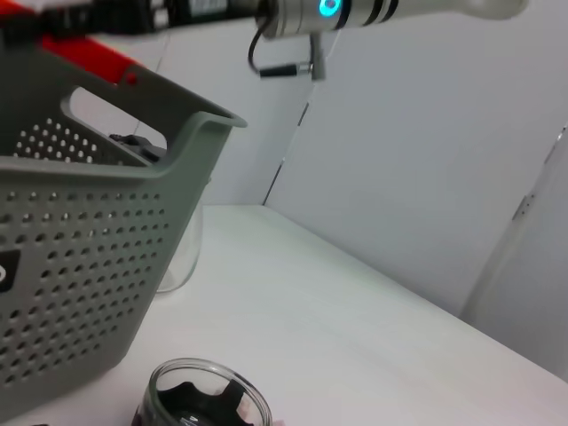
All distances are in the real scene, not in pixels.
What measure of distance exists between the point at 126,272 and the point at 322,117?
69.9 cm

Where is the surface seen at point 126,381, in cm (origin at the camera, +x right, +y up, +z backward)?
(-10.6, -11.5, -38.0)

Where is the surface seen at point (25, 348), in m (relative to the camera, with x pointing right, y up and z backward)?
(-0.128, -0.067, -0.275)

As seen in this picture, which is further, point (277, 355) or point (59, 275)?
point (277, 355)

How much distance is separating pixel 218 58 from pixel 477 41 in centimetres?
42.1

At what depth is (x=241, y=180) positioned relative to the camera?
3.007 feet

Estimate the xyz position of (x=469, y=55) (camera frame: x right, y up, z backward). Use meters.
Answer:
(0.302, 0.255, -0.861)

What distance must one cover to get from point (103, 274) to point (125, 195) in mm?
50

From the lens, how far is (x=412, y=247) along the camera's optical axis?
0.915m

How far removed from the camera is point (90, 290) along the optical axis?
11.68 inches

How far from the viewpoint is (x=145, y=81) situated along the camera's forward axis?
16.14 inches

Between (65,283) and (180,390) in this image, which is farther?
(180,390)

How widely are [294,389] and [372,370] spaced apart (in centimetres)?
12.7

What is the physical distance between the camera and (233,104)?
0.789 meters

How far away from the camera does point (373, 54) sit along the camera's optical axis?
92.4 cm

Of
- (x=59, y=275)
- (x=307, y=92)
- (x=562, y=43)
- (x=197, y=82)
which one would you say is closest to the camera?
(x=59, y=275)

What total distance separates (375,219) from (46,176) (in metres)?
0.755

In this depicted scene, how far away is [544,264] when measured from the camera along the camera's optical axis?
32.92 inches

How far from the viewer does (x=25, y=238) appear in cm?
24.0

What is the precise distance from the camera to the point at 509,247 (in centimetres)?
85.4

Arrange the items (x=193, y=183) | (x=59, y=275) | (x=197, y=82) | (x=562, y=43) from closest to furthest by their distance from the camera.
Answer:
(x=59, y=275)
(x=193, y=183)
(x=197, y=82)
(x=562, y=43)

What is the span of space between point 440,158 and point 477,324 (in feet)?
0.905
